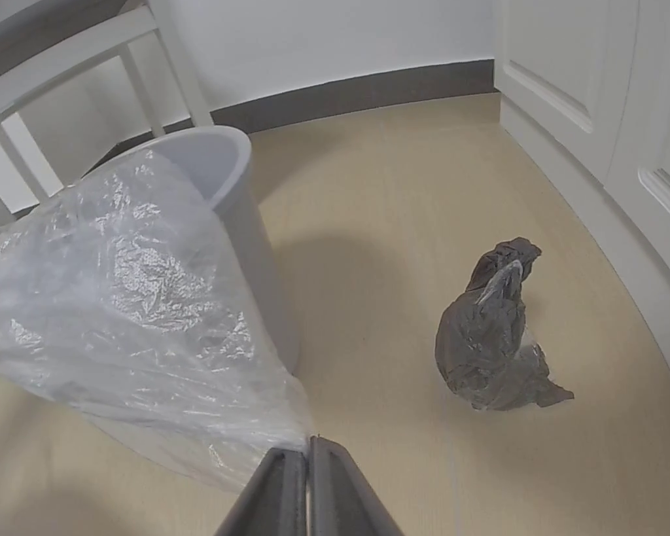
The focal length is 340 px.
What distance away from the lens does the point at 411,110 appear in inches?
32.43

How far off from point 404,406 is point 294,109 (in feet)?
2.681

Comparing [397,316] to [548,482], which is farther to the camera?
[397,316]

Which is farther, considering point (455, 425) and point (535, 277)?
point (535, 277)

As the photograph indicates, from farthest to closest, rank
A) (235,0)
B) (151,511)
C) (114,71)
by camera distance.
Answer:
1. (114,71)
2. (235,0)
3. (151,511)

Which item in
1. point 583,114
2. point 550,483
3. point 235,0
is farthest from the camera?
point 235,0

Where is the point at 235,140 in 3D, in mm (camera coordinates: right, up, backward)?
(-77, 101, -250)

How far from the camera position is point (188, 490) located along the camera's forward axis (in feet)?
0.935

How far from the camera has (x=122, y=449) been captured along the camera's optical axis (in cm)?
32.1

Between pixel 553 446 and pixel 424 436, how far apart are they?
0.405 feet

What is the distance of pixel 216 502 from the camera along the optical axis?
0.275m

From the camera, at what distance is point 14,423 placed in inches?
13.99

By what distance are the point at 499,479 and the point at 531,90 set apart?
0.560 m

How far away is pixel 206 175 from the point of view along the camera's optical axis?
312 millimetres

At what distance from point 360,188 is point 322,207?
0.269ft

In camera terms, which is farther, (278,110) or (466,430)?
(278,110)

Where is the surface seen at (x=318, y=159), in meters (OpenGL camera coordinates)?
(-0.033, 0.236, -0.715)

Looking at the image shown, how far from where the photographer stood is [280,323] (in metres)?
0.320

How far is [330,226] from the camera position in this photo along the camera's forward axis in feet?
1.776

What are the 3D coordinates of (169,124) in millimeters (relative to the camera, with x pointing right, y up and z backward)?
(-486, 431, -884)

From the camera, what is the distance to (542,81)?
450 millimetres

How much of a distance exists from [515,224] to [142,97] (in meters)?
0.839

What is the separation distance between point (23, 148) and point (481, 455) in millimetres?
1074
